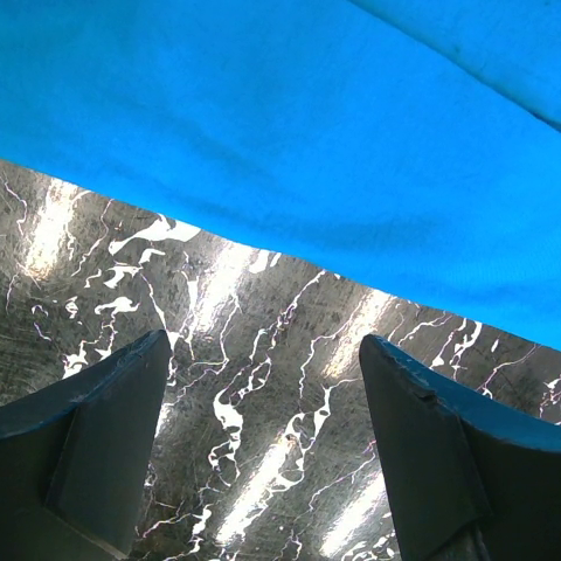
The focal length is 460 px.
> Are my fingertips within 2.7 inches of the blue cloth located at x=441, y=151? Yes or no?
no
